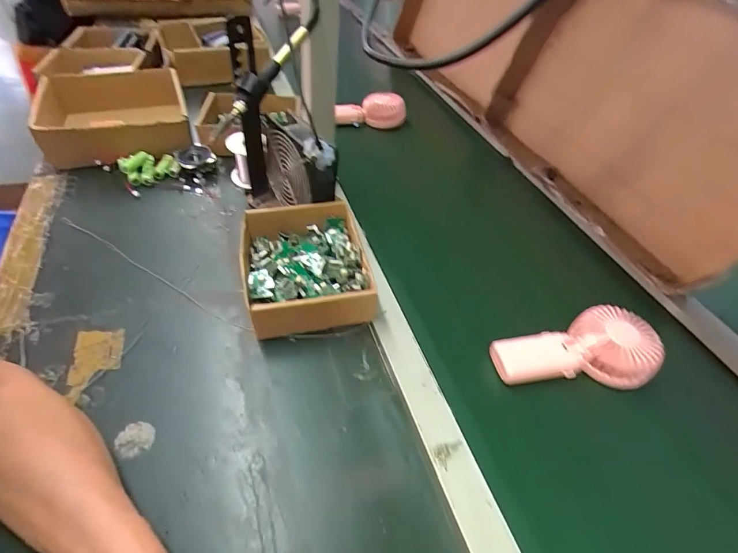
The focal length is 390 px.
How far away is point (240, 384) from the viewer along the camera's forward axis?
0.390 m

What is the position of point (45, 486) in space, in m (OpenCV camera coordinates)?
(-0.220, 0.142, 0.263)

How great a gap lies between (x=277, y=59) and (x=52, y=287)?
1.231ft

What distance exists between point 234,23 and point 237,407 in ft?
1.349

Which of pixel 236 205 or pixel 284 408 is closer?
pixel 284 408

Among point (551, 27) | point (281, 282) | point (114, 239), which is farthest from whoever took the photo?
point (551, 27)

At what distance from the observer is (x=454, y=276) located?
0.594m

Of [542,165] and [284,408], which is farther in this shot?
[542,165]

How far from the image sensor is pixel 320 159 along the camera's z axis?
0.469 m

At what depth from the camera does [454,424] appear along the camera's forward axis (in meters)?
0.375

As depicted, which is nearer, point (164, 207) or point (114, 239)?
point (114, 239)

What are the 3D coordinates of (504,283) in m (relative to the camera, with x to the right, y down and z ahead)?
(0.220, 0.011, 0.630)

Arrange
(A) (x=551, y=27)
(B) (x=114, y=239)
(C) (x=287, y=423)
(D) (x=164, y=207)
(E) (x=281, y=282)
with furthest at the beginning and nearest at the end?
(A) (x=551, y=27)
(D) (x=164, y=207)
(B) (x=114, y=239)
(E) (x=281, y=282)
(C) (x=287, y=423)

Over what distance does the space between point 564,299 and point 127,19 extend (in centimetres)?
125.5

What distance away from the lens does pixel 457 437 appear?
1.207 feet

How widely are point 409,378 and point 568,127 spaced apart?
0.580 meters

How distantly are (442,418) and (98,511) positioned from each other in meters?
0.281

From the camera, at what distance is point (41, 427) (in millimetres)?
288

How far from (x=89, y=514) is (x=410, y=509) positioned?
234mm

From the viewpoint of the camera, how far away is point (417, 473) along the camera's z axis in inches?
13.52

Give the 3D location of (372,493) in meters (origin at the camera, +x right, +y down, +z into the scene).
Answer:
(0.003, 0.188, 0.335)

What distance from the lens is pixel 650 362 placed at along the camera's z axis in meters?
0.412

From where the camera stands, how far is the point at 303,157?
471mm
